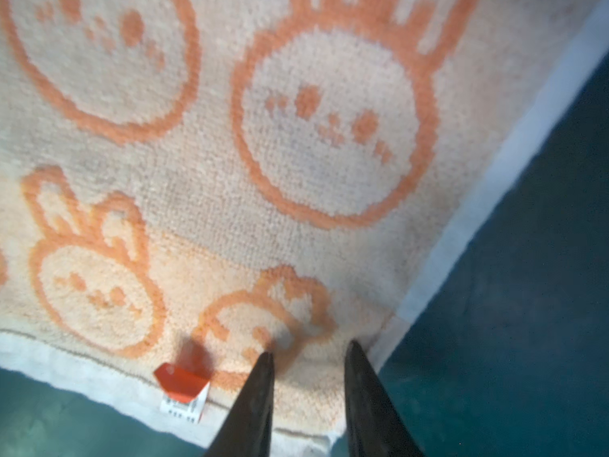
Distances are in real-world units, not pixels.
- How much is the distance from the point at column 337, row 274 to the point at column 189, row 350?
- 2.6 inches.
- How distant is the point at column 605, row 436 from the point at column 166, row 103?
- 6.9 inches.
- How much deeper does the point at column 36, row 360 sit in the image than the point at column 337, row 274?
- 1.4 inches.
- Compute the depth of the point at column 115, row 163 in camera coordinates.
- 3.0 inches.
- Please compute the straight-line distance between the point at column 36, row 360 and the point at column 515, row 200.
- 7.5 inches.
